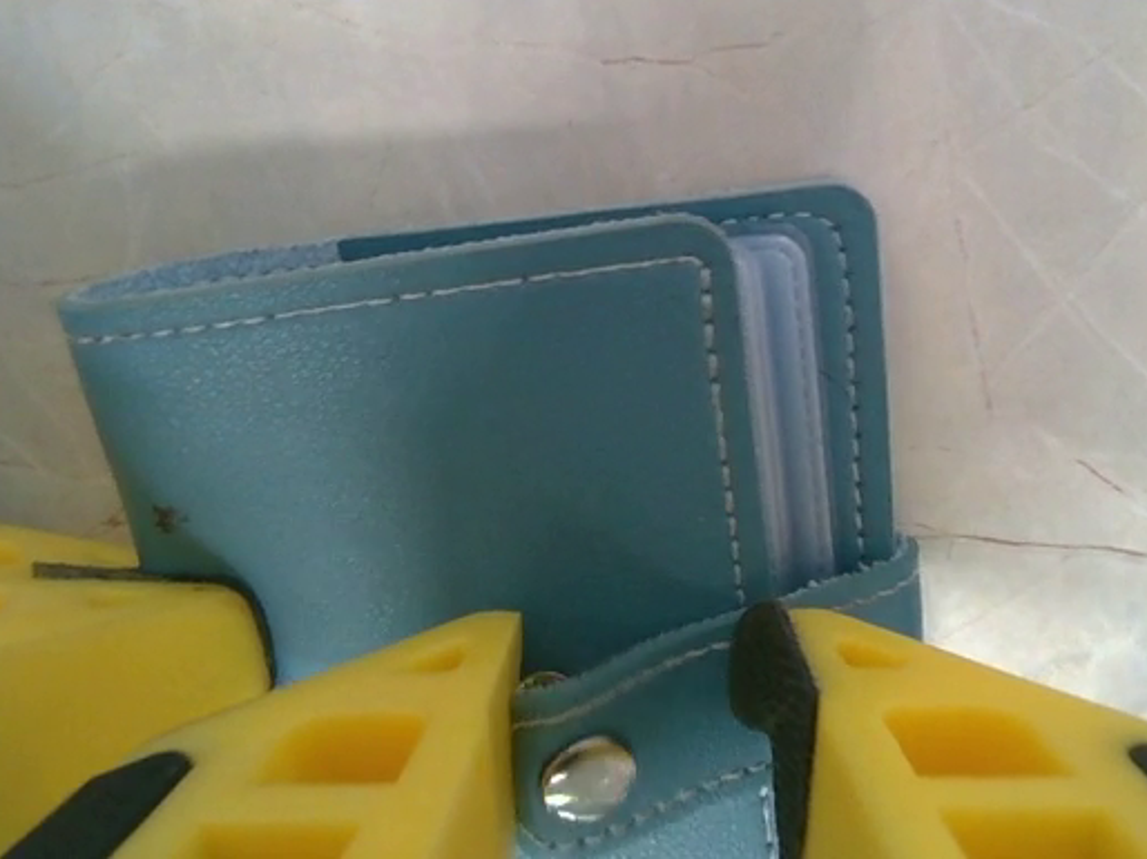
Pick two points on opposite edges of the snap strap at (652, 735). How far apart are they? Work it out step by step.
Real span ≈ 2.3 cm
Endpoints: (514, 752), (742, 725)
Span in the image = √((742 - 514)² + (752 - 725)²) = 230 px
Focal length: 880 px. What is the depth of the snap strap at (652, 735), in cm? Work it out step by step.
Depth = focal length × real span / span in the image = 880 × 2.3 / 230 = 8.8 cm
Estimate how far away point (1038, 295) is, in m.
0.094
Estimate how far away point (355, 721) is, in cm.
6.9
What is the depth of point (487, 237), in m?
0.096
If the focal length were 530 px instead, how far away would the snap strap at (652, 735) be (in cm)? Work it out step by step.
Depth = focal length × real span / span in the image = 530 × 2.3 / 230 = 5.3 cm
